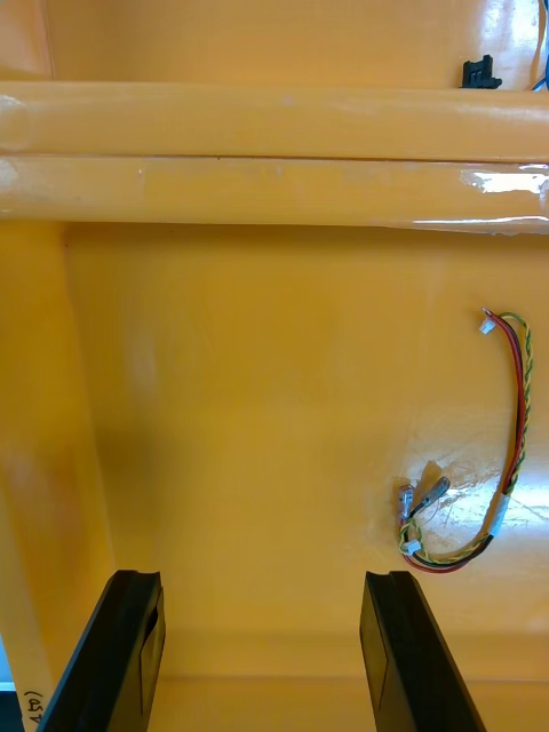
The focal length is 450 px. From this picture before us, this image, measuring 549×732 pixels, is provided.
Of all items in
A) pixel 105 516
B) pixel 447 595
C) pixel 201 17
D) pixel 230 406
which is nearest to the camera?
pixel 201 17

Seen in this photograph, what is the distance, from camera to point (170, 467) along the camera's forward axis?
216 millimetres

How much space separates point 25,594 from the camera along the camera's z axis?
0.17m

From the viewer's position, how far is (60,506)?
0.19 metres

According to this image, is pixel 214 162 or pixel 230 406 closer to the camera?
pixel 214 162

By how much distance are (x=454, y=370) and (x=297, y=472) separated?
8.6 cm

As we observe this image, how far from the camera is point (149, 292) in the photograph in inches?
7.23

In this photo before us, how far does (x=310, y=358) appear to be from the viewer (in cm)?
19.5

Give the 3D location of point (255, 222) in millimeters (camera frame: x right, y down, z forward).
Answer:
(-2, -36, 113)

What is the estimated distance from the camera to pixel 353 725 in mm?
250

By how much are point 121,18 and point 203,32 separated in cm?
2.7

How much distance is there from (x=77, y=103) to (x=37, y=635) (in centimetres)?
19.0

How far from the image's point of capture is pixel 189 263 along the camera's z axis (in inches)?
7.06

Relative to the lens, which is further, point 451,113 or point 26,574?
point 26,574

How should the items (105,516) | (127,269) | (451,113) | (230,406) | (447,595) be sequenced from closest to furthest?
1. (451,113)
2. (127,269)
3. (230,406)
4. (105,516)
5. (447,595)

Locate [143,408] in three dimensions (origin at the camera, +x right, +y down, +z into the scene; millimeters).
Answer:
(-55, 20, 204)

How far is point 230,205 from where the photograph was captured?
0.11 metres

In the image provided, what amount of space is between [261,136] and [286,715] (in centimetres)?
29.7

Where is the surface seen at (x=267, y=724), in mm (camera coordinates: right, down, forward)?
(1, 204, 254)

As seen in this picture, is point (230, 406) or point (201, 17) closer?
point (201, 17)

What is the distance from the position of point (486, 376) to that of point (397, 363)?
0.134 ft

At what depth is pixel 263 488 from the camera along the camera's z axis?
0.723 ft

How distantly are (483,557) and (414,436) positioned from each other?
88mm
